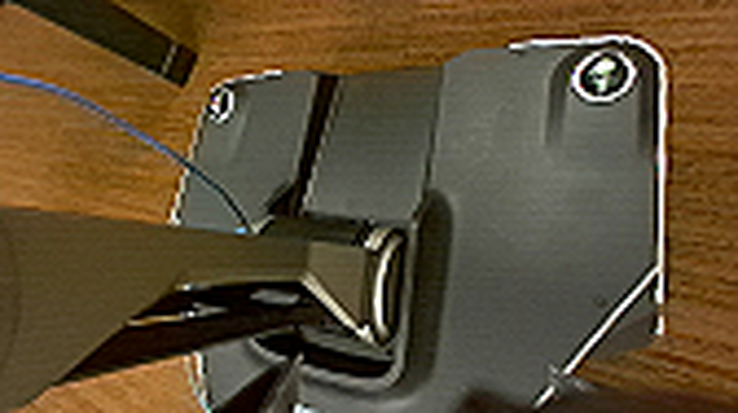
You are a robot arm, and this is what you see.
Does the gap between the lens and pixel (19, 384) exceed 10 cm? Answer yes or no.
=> Yes.
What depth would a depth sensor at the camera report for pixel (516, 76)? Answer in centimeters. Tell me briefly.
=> The distance between the lens and pixel (516, 76) is 45.6 cm.
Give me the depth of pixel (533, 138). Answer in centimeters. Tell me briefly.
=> The camera sees pixel (533, 138) at a depth of 43.3 cm.
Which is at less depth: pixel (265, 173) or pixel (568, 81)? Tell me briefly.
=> In the comparison between pixel (265, 173) and pixel (568, 81), the closer to the camera is pixel (568, 81).
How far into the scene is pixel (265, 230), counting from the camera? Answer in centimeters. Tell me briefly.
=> In this image, the depth of pixel (265, 230) is roughly 43.9 cm.
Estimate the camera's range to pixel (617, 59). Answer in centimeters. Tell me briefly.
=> Along the camera's viewing axis, pixel (617, 59) is 40.1 cm out.
